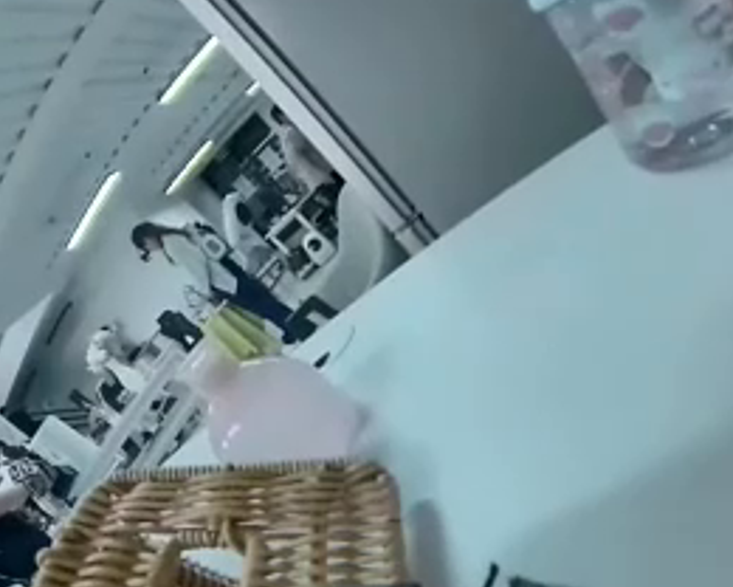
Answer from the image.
[request] Find which of the point at (717,213) and the point at (725,577) lies farther from the camera.
[reply] point at (717,213)
[request] Determine whether the point at (556,300) or the point at (503,210) is closer to the camera.
[reply] point at (556,300)
[request] Is the point at (328,571) or the point at (689,148) the nearer one?
[reply] point at (328,571)
[request] Please compute the straight-line distance between the point at (689,148) and the point at (717,213). I need it in inches. Digits only.
[reply] 1.9
[request] Estimate how far from the lens the point at (686,294) is. I need it in inches. Digits only.
[reply] 5.2
[request] Give the 3D distance separating the point at (686,294) and the point at (503,210). I need it in inches. Digits only.
[reply] 8.2
